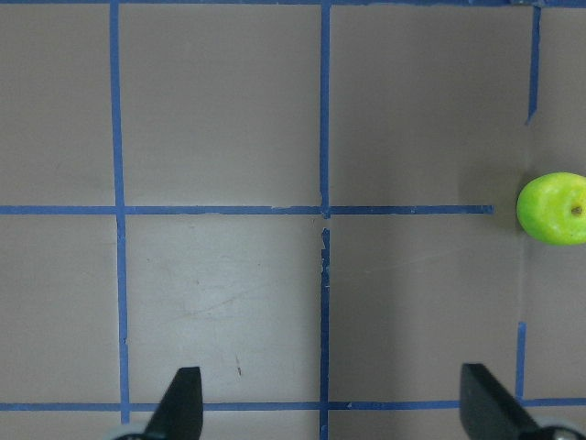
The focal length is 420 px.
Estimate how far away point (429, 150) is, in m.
0.495
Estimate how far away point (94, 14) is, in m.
0.478
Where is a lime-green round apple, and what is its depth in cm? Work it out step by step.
Position in the image: (552, 201)
Opposite edges: (551, 173), (551, 244)
Span in the image = 244 - 173 = 71 px
Real span: about 7.6 cm
Depth = focal length * real span / span in the image = 420 * 7.6 / 71 = 45.0 cm
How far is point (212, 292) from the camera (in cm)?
50.4
